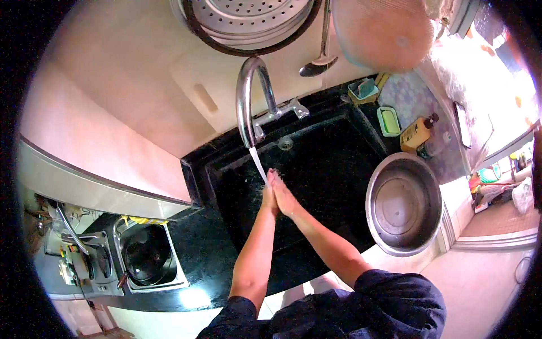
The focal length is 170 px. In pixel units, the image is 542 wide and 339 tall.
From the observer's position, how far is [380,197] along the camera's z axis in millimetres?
523

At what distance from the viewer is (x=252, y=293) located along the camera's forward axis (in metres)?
0.311

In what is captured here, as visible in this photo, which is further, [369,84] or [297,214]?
[369,84]

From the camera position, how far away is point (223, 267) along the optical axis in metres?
0.531

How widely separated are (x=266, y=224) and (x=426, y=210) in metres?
0.561

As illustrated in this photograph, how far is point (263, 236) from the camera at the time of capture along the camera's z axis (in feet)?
1.437

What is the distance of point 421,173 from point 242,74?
62.8cm

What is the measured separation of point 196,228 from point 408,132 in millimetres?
882

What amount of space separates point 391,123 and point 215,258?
86.2cm

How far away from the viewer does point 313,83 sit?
49.0cm

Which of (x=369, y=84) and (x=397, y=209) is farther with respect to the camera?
(x=369, y=84)

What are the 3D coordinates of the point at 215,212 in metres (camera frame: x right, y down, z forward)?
(-0.239, 0.157, 0.585)

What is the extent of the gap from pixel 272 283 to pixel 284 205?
27.3 cm

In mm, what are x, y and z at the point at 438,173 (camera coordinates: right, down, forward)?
(558, 14, 428)

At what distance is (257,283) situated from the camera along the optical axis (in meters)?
0.339

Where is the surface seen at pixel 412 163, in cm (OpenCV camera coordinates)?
(46.4, -2.0, 48.7)

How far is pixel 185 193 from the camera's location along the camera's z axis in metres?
0.489

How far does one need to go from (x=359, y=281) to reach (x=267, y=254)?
242 millimetres

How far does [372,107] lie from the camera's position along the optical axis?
68.6 cm

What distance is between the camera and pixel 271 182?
51.7 cm
